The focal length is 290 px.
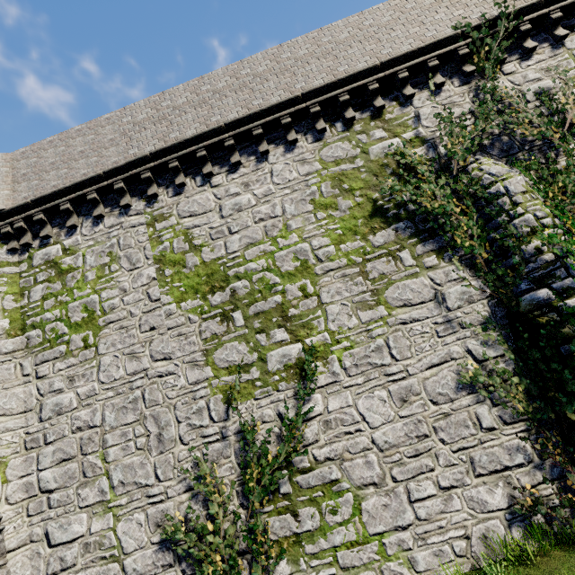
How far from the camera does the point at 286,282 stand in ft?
27.2

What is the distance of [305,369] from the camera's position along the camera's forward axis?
7582mm

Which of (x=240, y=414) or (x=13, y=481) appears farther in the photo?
(x=13, y=481)

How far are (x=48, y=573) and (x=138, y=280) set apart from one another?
7.68m

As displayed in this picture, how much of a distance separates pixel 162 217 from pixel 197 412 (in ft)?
20.3

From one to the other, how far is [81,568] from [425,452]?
886cm

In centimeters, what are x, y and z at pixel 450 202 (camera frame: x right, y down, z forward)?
(445, -232, 785)

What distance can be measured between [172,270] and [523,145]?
36.4 ft

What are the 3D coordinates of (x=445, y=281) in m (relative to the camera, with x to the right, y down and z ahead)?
(4.21, -0.16, 7.67)

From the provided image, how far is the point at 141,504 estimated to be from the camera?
728 cm

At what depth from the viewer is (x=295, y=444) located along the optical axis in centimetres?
714

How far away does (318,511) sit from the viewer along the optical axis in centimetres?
670

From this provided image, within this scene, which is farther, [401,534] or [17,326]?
[17,326]

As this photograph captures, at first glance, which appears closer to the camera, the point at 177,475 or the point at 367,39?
the point at 177,475

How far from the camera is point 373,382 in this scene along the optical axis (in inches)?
286

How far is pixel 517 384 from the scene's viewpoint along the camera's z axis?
6797 mm

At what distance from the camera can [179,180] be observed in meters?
9.60

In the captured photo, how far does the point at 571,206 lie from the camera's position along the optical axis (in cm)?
732

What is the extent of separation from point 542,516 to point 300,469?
518cm

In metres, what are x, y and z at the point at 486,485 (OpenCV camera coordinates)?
(4.41, 4.39, 6.38)

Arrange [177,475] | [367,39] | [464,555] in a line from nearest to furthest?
[464,555] < [177,475] < [367,39]

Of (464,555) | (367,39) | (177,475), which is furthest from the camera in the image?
(367,39)

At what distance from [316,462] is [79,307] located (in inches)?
329
